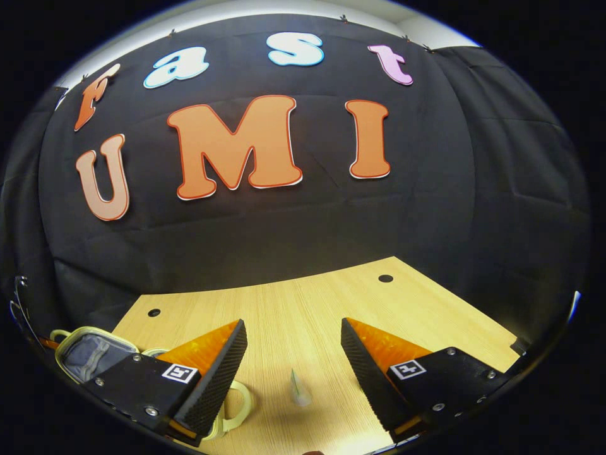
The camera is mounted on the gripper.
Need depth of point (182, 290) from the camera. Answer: 62.0 cm
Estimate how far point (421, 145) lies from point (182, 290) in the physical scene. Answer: 109.9 cm
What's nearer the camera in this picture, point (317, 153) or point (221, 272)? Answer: Point (317, 153)
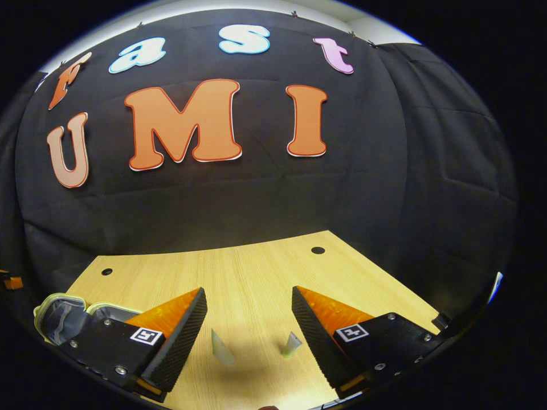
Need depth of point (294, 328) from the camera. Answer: 33.9 cm
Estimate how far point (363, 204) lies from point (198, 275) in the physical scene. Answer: 80.8 cm
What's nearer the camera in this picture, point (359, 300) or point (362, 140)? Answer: Point (359, 300)
